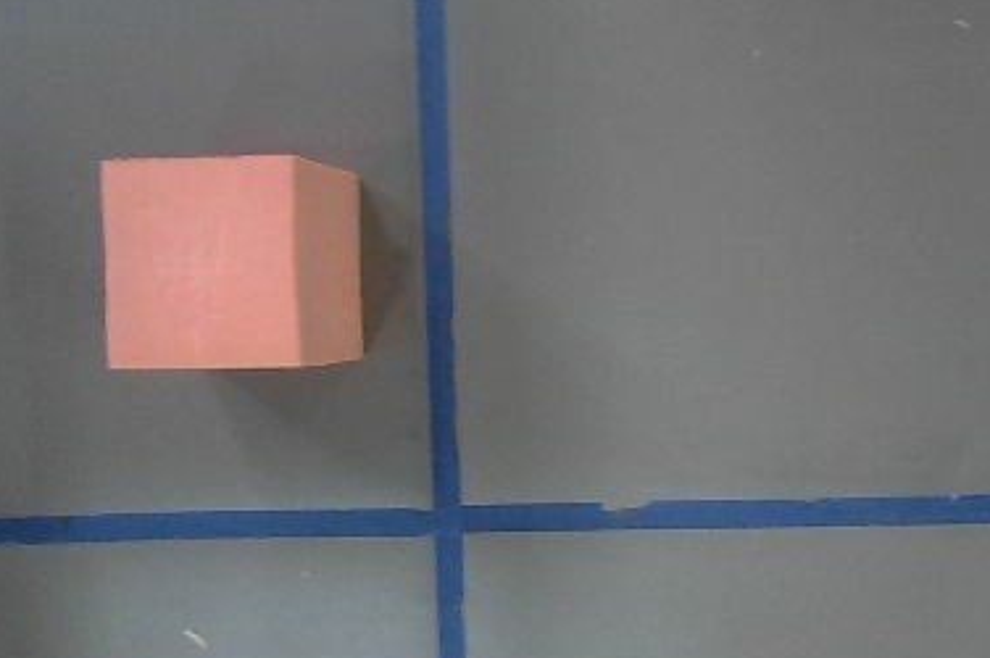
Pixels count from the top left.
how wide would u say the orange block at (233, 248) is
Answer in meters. 0.08 m
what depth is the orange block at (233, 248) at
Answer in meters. 0.36 m
